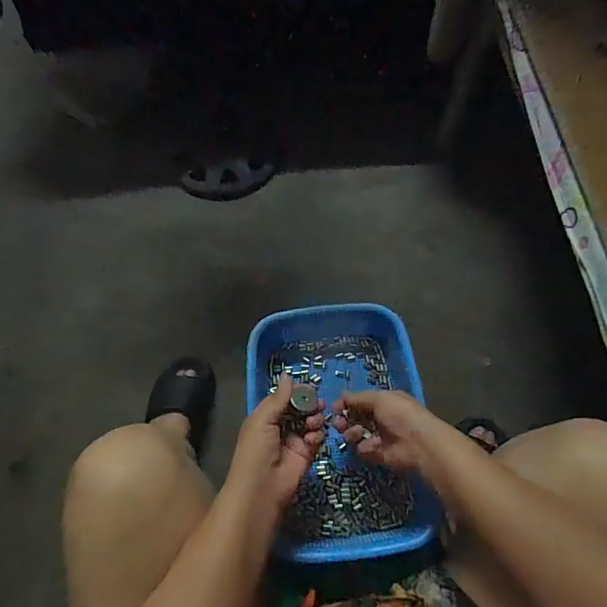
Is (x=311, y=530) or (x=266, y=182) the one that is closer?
(x=311, y=530)

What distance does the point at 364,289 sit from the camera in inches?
41.26

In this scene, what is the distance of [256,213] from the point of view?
108.2 centimetres

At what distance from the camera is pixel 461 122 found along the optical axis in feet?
3.045

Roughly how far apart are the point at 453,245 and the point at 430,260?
60mm

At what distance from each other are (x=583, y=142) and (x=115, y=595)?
36.96 inches

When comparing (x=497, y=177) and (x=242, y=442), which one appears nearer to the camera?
(x=242, y=442)

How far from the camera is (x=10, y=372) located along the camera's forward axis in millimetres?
1046

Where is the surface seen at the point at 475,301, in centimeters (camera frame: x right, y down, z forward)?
(37.3, -0.5, 92.8)

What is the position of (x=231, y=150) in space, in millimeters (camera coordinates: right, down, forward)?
(-182, -385, 1073)

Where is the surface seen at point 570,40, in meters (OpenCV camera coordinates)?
(0.481, -0.474, 0.769)

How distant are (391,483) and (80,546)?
346 millimetres

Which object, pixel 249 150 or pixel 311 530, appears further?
pixel 249 150

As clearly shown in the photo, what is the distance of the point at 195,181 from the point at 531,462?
3.112 feet

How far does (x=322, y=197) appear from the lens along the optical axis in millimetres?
1066

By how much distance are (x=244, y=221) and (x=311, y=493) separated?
72.0cm

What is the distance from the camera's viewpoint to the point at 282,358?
60.7 cm

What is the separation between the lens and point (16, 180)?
1086mm

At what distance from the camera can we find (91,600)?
0.341 metres

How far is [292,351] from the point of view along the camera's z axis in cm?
61.0

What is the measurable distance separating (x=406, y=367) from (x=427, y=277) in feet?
1.679

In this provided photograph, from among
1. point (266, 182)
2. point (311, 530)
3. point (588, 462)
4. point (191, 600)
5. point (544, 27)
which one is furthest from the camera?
point (266, 182)

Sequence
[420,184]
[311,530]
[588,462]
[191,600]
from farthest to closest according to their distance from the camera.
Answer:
[420,184] → [311,530] → [588,462] → [191,600]
